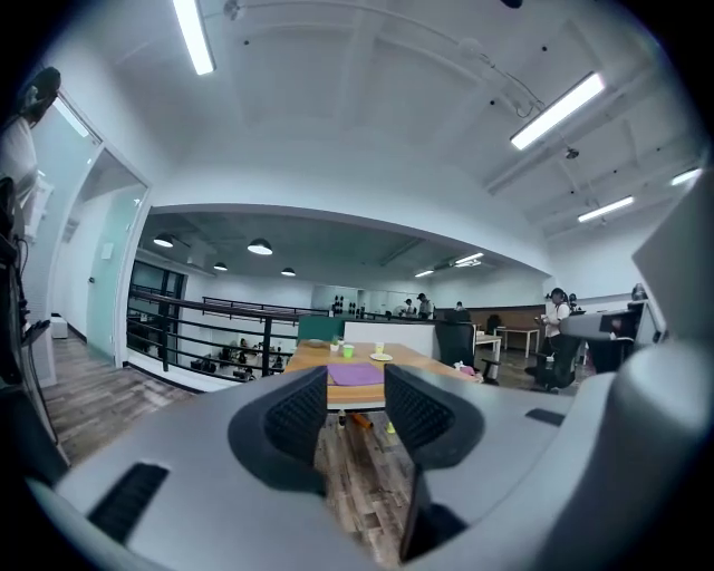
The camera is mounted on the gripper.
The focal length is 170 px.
Is point 482,292 less than 10 m away from where the picture was taken?
Yes.
I need to know which of point 271,186 and point 412,147 is farther from the camera.
point 412,147
Let me know whether point 368,261 is farther from the camera than 5 m.
Yes.
how far past point 426,145 is point 334,274, depth-wise
Measure in meters. Leave out the unit.
4.19
So how far away from us is point 270,322 in this picture in meters? Leave out the unit.
1.60
Distance from point 412,147 to point 426,145 in meters? Leave out the unit.
0.24
Distance from point 271,186 to point 334,274 in meters? Leave out the unit.
4.65
